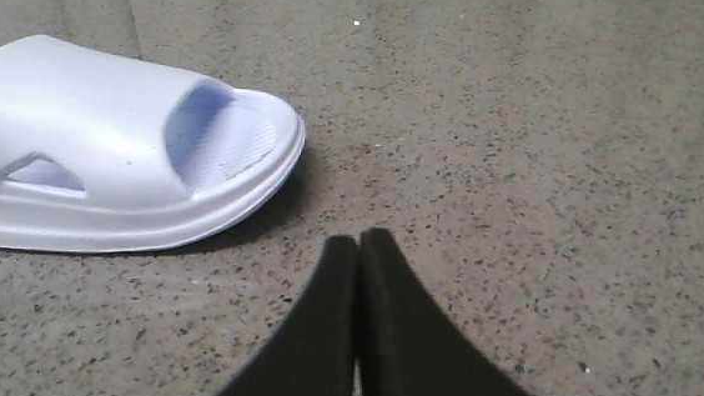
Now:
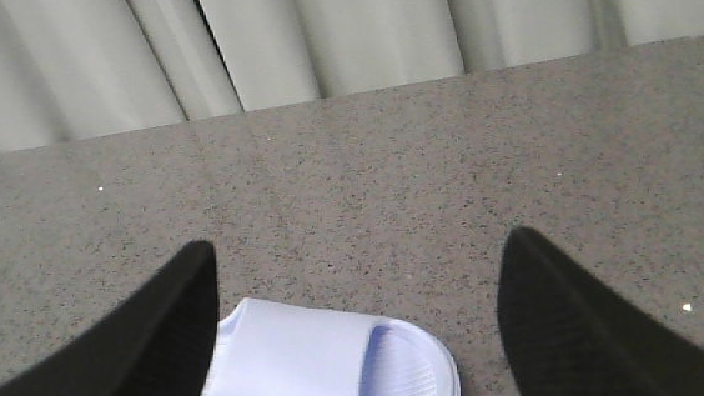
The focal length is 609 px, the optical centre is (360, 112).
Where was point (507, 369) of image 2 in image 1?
[368, 153]
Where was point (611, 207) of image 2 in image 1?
[513, 40]
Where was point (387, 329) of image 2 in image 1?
[229, 100]
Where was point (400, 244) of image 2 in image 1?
[268, 57]
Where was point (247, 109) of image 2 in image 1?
out of view
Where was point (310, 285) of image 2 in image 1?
hidden
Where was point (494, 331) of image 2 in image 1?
[361, 124]
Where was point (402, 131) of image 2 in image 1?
out of view
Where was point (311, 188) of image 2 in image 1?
[177, 13]
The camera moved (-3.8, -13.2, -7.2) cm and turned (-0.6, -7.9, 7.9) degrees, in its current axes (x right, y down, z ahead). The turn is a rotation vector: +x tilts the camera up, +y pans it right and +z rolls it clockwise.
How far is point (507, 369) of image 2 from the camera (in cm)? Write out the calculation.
In image 1: (368, 153)
Lens distortion: small
With the camera's turn undone = (368, 153) rotated by (0.6, 7.9, -7.9) degrees = (458, 140)
Parallax in y = 140 - 369 = -229 px
Pixels from centre = 140 - 112 = 28 px
Depth = (focal length * move down - pixels from centre * move ahead) / parallax = (609 * (-13.2) - 28 * (-7.2)) / (-229) = (-8038.8 - (-201.6)) / (-229) = -7837.2 / (-229) = 34.2 cm
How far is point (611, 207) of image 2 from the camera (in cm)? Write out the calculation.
In image 1: (513, 40)
Lens distortion: small
With the camera's turn undone = (513, 40) rotated by (0.6, 7.9, -7.9) degrees = (594, 3)
Parallax in y = 3 - 207 = -204 px
Pixels from centre = 3 - 112 = -109 px
Depth = (focal length * move down - pixels from centre * move ahead) / parallax = (609 * (-13.2) - (-109) * (-7.2)) / (-204) = (-8038.8 - 784.8) / (-204) = -8823.6 / (-204) = 43.3 cm
